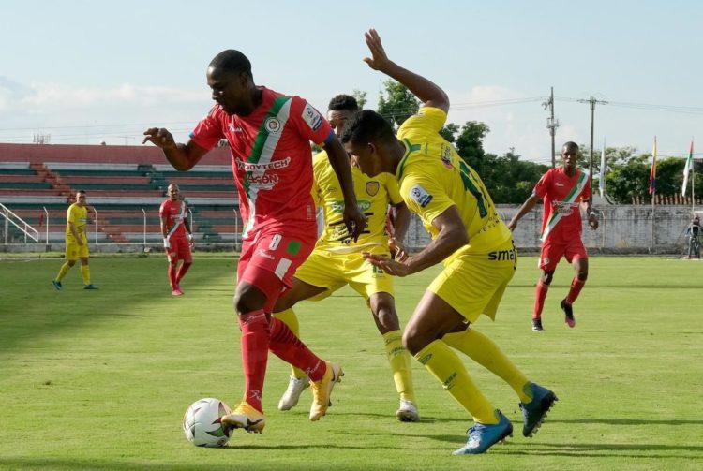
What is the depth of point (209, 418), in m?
6.48
